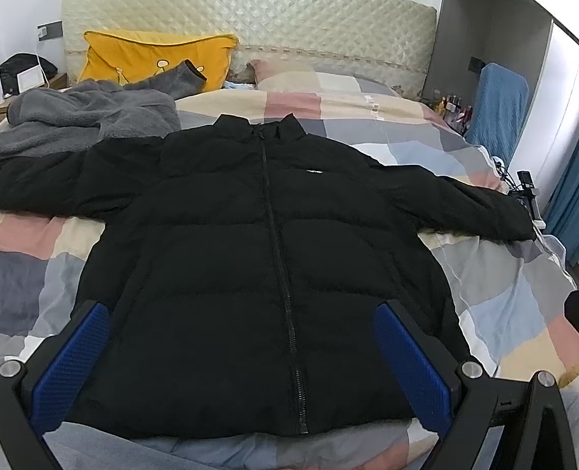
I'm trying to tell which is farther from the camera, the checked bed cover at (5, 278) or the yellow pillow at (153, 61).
yellow pillow
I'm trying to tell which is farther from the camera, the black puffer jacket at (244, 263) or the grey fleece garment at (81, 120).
grey fleece garment
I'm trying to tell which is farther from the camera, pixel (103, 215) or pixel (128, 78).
pixel (128, 78)
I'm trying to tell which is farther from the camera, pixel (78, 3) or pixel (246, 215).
pixel (78, 3)
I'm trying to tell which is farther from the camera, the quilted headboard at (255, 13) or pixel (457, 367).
quilted headboard at (255, 13)
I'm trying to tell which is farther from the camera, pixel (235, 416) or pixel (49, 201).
pixel (49, 201)
